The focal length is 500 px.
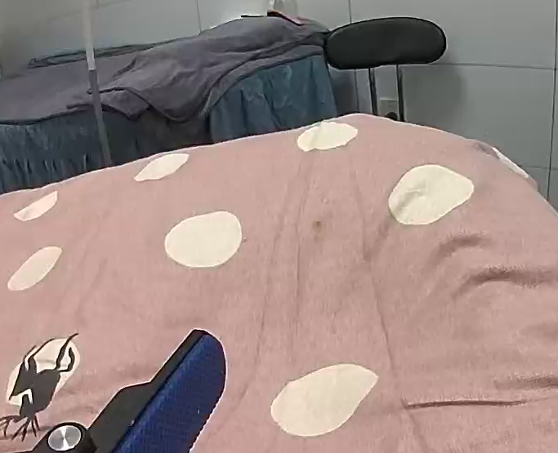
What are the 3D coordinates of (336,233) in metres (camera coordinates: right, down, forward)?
(0.044, 0.005, 0.391)

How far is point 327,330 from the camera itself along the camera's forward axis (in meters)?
0.344

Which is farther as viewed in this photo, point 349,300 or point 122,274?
point 122,274

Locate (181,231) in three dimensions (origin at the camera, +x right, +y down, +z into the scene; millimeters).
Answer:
(-86, 5, 436)

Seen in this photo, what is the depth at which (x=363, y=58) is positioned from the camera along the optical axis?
1251mm

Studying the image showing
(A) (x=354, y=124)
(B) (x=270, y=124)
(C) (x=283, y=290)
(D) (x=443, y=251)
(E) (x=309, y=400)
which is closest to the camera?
(E) (x=309, y=400)

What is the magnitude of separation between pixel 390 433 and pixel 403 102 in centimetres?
130.3

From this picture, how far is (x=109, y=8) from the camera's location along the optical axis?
74.06 inches

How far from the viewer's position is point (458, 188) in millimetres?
369

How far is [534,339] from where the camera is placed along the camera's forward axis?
0.228 metres

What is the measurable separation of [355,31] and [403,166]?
0.948 meters

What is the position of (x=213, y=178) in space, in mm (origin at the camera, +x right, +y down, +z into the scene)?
(-68, -47, 510)

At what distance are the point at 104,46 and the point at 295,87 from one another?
4.114 ft

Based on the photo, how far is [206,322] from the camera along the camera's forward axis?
0.363 metres

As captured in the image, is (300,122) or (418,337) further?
(300,122)

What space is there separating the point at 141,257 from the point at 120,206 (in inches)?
4.69

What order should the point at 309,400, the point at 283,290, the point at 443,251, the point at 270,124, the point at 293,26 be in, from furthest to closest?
the point at 293,26
the point at 270,124
the point at 283,290
the point at 443,251
the point at 309,400

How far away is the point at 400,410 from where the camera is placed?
0.757 ft

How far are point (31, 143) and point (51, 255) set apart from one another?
928mm

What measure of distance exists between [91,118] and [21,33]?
72.33 inches

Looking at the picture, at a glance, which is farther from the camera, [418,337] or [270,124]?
[270,124]

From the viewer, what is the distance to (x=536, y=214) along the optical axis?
0.339 m

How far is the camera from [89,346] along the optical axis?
325 mm
